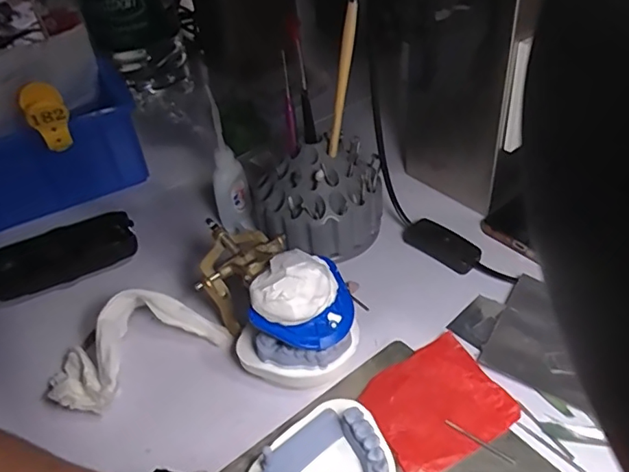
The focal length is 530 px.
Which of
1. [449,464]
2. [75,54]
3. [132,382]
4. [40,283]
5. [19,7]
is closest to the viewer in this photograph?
[449,464]

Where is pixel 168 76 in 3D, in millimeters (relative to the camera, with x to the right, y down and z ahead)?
(-182, -198, 672)

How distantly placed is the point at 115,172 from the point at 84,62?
4.20 inches

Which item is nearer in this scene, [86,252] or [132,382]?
[132,382]

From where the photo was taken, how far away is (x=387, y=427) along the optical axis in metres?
0.313

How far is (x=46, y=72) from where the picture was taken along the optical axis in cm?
48.3

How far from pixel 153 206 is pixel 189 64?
257 mm

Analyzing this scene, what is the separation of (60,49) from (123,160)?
0.112 metres

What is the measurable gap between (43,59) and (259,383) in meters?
0.350

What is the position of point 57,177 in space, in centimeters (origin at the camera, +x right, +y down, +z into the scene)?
(-24.2, -5.5, 51.4)

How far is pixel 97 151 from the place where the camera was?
1.663ft

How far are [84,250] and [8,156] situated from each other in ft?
0.393

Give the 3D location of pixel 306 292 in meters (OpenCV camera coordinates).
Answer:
(-0.005, 0.033, 0.308)

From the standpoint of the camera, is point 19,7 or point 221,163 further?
point 19,7

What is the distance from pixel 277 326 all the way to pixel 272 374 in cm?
3.9

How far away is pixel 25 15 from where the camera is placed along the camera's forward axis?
3.423ft

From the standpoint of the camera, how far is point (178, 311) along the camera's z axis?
1.226 feet

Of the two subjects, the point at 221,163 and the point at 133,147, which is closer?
the point at 221,163

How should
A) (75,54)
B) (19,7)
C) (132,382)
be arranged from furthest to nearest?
(19,7), (75,54), (132,382)

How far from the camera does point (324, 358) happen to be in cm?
32.5

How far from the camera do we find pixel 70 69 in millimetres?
506

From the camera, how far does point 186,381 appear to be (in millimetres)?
363

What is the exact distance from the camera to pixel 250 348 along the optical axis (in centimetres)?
34.8
